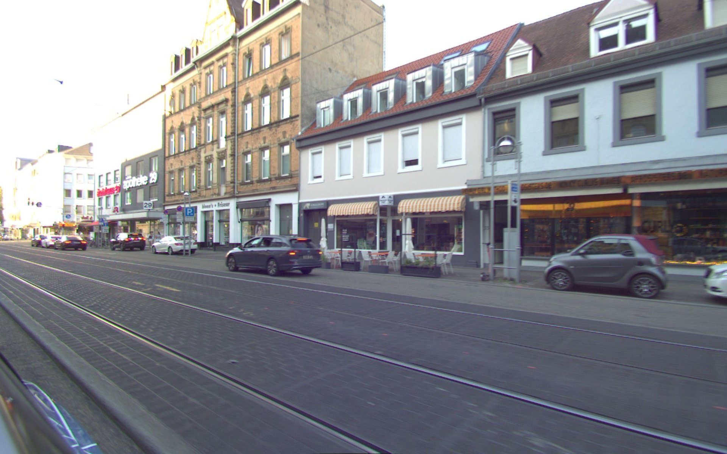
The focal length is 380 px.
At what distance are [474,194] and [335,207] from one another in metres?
9.06

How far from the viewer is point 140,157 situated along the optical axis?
42.9m

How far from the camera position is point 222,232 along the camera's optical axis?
31.7 meters

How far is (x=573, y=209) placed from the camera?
1407 cm

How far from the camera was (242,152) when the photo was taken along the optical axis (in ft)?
95.0

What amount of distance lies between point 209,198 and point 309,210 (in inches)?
494

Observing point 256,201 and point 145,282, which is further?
point 256,201

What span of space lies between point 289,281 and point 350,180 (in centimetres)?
1019

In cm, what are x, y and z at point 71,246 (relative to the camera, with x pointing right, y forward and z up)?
(-2611, 3444, -182)

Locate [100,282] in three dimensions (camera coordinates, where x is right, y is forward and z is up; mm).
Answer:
(-7569, 11135, -1639)

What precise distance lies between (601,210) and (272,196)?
19556mm

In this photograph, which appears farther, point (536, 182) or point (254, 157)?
point (254, 157)

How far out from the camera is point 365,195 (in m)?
20.7

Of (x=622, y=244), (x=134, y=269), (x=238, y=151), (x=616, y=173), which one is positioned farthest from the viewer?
(x=238, y=151)

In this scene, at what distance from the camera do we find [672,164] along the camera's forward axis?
10.9 meters

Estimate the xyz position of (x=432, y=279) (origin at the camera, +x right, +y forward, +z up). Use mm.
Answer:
(2580, 13060, -1811)

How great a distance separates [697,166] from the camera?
1050 cm

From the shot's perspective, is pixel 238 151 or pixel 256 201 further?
pixel 238 151

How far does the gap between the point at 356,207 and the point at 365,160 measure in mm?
2585

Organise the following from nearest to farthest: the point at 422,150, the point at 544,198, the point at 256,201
the point at 544,198 < the point at 422,150 < the point at 256,201

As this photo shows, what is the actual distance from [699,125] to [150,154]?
4447cm

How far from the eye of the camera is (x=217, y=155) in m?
31.2

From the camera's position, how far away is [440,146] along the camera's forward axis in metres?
17.8
